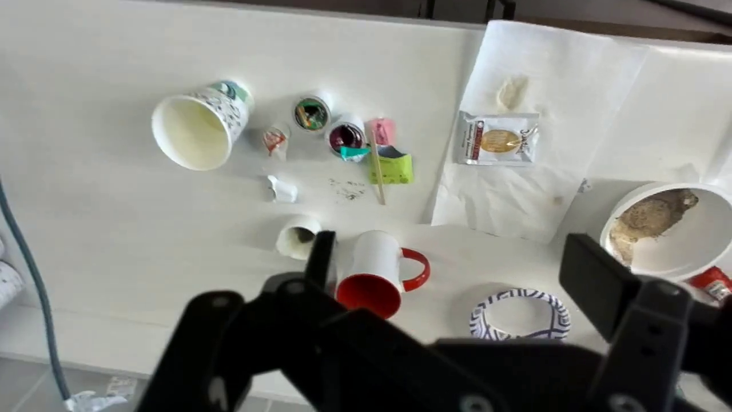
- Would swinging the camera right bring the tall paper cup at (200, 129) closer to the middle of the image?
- No.
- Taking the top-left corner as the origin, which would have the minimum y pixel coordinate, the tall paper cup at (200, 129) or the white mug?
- The tall paper cup.
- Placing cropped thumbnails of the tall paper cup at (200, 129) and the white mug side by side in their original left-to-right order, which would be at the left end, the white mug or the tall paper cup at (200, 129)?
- The tall paper cup.
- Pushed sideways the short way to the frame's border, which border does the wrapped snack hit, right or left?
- Right.
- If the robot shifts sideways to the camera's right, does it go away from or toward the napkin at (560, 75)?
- Toward.
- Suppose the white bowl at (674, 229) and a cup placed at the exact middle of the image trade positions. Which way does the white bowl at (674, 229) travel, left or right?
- Left.
